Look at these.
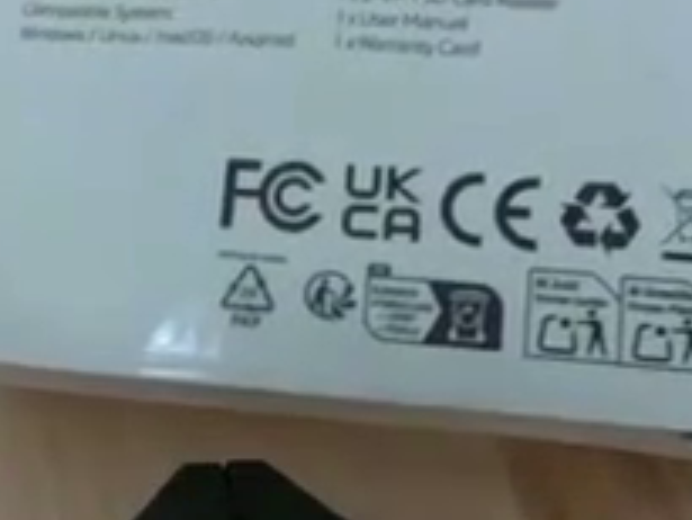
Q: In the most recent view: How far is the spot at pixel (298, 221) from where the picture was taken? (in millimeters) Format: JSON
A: {"value_mm": 105}
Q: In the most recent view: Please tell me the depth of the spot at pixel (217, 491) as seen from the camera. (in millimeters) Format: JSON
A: {"value_mm": 95}
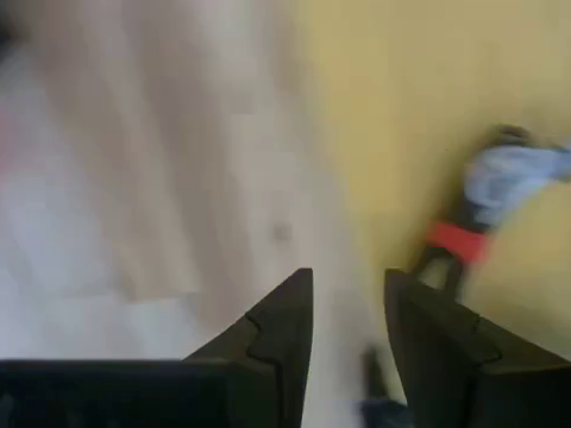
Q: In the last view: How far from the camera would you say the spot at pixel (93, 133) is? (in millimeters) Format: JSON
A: {"value_mm": 203}
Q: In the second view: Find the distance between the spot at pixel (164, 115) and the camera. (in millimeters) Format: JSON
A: {"value_mm": 201}
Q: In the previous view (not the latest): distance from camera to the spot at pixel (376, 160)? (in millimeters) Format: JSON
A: {"value_mm": 107}
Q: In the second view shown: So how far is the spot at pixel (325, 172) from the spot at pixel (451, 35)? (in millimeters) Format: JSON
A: {"value_mm": 96}
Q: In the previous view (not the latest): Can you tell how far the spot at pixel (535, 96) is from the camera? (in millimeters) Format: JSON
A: {"value_mm": 109}
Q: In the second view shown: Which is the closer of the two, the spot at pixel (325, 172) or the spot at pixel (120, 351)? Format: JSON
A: {"value": "spot at pixel (325, 172)"}
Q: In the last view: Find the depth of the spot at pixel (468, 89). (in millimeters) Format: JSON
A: {"value_mm": 202}
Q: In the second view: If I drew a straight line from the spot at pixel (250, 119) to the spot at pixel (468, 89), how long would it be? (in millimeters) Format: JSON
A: {"value_mm": 118}
